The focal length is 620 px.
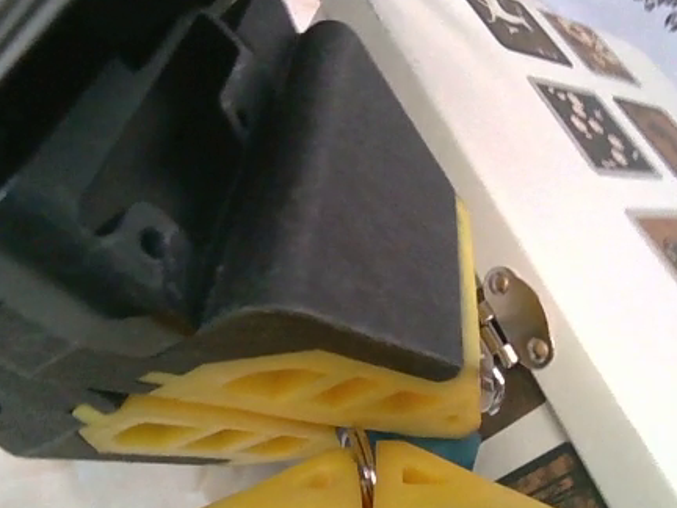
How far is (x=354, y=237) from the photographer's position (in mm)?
69

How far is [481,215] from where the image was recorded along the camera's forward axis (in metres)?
0.136

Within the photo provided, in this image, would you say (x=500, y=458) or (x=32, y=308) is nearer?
(x=32, y=308)

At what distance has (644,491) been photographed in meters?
0.110

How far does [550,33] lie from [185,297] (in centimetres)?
20.6

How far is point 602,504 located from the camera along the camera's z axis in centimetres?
11.5

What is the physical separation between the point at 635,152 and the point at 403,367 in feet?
0.511

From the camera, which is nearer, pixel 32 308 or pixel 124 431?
pixel 32 308

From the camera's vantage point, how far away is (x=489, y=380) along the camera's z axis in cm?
12.6

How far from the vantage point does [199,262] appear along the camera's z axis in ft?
0.204

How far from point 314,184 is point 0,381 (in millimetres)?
43

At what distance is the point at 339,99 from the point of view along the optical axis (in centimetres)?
8.0

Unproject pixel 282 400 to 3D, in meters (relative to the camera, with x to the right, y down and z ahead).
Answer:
(-0.007, 0.018, 0.078)

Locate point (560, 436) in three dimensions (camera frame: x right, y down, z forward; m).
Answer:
(0.044, 0.036, 0.121)

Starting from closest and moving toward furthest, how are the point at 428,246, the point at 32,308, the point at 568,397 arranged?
the point at 32,308
the point at 428,246
the point at 568,397

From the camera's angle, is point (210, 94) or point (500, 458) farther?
point (500, 458)

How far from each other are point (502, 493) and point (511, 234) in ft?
0.221

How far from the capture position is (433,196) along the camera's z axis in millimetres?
92

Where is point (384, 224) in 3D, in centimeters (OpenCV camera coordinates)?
(0.6, -0.4, 7.5)

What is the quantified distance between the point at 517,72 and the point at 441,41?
0.030 meters

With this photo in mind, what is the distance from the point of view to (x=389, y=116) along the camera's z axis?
0.091 metres

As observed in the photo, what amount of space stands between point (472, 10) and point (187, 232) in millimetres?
164

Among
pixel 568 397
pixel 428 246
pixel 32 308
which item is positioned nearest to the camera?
pixel 32 308
